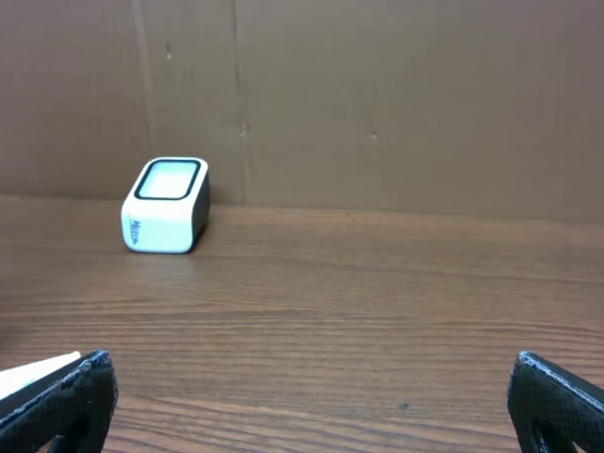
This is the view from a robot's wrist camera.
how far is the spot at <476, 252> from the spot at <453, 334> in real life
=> 17.4 cm
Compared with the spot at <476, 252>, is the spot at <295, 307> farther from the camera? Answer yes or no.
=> no
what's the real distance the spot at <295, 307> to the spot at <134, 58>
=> 43.9 cm
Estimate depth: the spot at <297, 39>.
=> 55.1 cm
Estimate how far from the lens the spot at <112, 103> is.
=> 62.4 cm
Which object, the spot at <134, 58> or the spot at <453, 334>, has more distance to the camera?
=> the spot at <134, 58>
